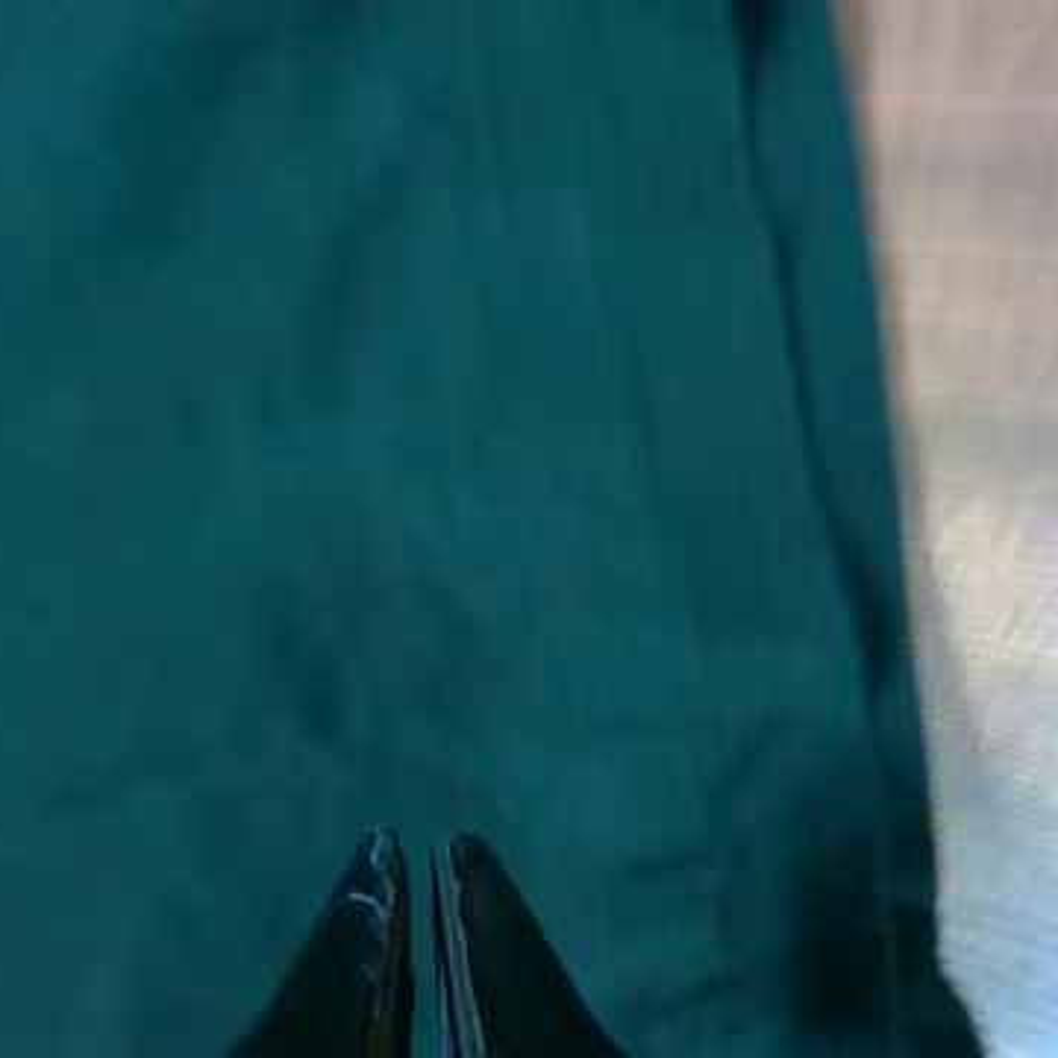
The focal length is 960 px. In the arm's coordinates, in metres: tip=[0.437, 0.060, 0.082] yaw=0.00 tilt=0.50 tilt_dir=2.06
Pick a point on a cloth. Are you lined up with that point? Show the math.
Cloth: at (204, 445)
Where the gripper would land: (563, 710)
Offset right in the image ≈ -0.079 m
Offset up in the image ≈ 0.054 m
Image right, in the arm's axes = (cos(yaw), sin(yaw)) = (cos(0.00), sin(0.00)) = (1.000, 0.000)
Image up, in the arm's axes = (-sin(yaw), cos(yaw)) = (0.000, 1.000)
Move = offset right × image right + offset up × image up = -0.079 × (1.000, 0.000) + 0.054 × (0.000, 1.000) = (-0.079, 0.054) m
Goal = tip + move = (0.437, 0.060) + (-0.079, 0.054) = (0.358, 0.114) m
Length of the move = √((-0.079)² + 0.054²) = 0.096 m
Lined up (within 0.02 m)? 0.096 ≥ 0.02, so no
